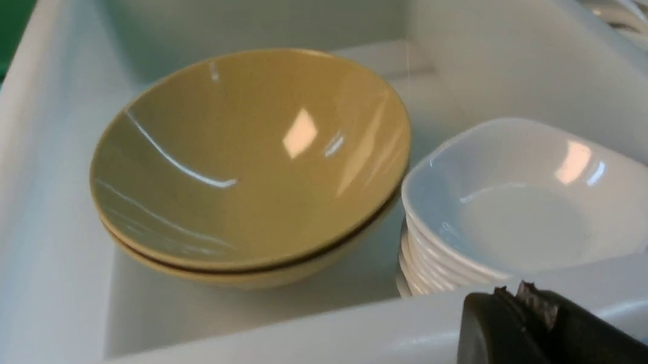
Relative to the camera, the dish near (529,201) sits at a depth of 336 mm.
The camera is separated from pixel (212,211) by 421 mm.
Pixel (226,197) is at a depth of 433 mm.
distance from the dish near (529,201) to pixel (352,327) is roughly 181 mm
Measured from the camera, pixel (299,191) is 431 mm away.
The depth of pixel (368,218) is 316 mm.
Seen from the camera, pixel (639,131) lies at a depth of 323 mm.
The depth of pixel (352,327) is 203 mm.
